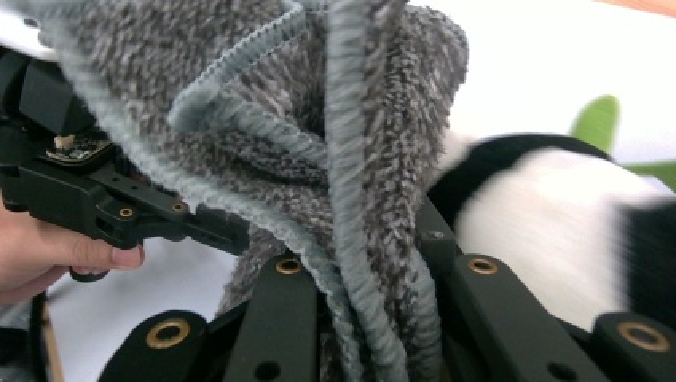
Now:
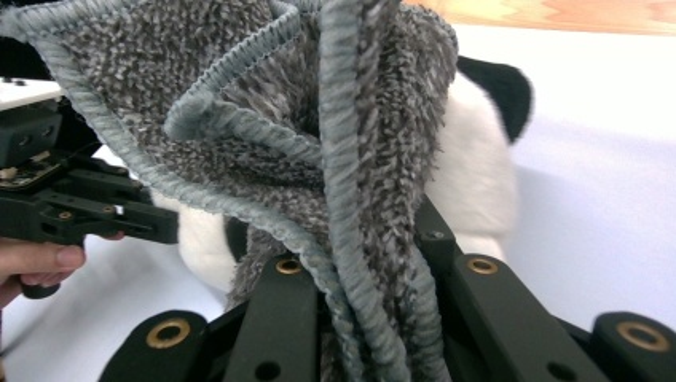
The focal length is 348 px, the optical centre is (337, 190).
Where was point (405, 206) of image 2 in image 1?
moved
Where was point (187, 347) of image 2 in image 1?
on the gripper
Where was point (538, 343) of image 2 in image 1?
on the gripper
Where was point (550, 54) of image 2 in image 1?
out of view
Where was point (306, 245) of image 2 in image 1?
moved
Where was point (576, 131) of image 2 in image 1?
out of view
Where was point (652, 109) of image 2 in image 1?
out of view
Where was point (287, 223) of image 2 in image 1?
moved
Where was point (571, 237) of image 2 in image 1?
out of view
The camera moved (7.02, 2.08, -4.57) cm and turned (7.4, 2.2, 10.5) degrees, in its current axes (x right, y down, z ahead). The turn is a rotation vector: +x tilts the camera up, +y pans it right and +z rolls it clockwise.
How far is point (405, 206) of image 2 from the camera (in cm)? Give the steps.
Same point in image 1: it moved, so can't triangulate
Depth by eye ~ 7.4 cm
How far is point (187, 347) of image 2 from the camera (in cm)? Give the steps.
Same point in image 1: it moves with the camera, so can't triangulate
Depth by eye ~ 5.6 cm
